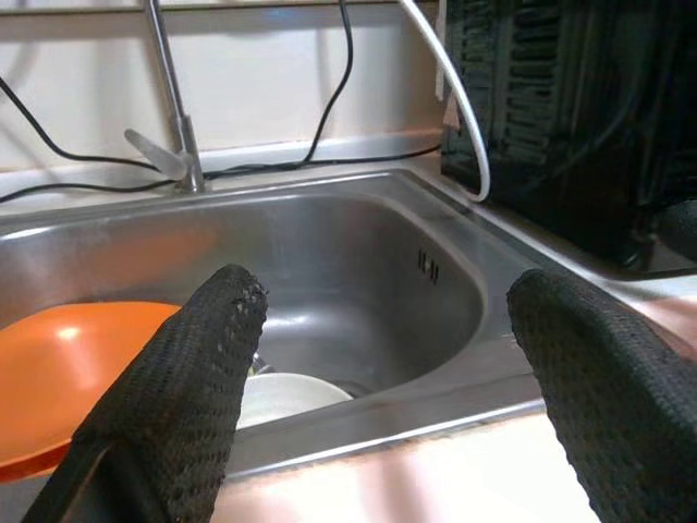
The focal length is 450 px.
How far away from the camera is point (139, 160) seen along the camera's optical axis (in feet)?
1.850

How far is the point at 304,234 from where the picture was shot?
53.4 centimetres

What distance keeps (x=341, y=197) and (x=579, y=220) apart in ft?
0.870

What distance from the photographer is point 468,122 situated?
1.051ft

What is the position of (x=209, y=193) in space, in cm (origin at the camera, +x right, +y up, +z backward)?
(-16.7, 8.3, -51.9)

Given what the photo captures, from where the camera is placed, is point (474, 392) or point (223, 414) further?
point (474, 392)

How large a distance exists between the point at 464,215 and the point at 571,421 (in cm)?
35.3

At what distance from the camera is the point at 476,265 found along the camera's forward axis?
32.9 centimetres

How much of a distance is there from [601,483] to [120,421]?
7.3cm

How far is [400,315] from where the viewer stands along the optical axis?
471 millimetres

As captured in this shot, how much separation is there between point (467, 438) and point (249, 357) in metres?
0.118

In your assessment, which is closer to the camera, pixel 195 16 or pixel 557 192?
pixel 557 192

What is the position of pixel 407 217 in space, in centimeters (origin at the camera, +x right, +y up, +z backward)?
(5.7, 4.6, -43.8)

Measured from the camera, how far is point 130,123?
0.542m

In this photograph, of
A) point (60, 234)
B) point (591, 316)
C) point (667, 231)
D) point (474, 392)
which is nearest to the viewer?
point (591, 316)

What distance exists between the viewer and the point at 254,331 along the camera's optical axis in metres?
0.095

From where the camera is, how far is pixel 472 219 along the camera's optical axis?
0.406 metres

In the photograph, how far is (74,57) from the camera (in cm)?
49.9

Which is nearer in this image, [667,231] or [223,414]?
[223,414]

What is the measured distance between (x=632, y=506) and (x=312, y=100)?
0.583 metres

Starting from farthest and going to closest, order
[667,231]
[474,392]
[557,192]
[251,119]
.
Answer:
[251,119] > [557,192] > [667,231] > [474,392]

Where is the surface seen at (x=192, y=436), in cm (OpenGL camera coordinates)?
(-2.4, -2.6, -6.5)

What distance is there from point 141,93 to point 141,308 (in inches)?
10.28
